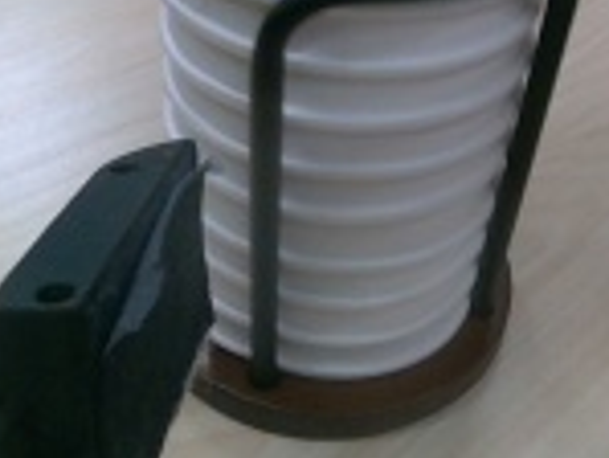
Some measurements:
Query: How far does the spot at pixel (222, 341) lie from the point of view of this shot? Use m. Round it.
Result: Its depth is about 0.23m.
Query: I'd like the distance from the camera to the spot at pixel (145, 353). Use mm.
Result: The camera is 83mm from the spot at pixel (145, 353).
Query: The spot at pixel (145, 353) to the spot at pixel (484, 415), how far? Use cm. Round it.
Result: My estimate is 17cm.
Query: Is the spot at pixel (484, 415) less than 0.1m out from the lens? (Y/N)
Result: N
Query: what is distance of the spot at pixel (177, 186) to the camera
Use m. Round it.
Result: 0.10m from the camera.
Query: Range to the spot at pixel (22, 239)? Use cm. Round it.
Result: 28cm or so.
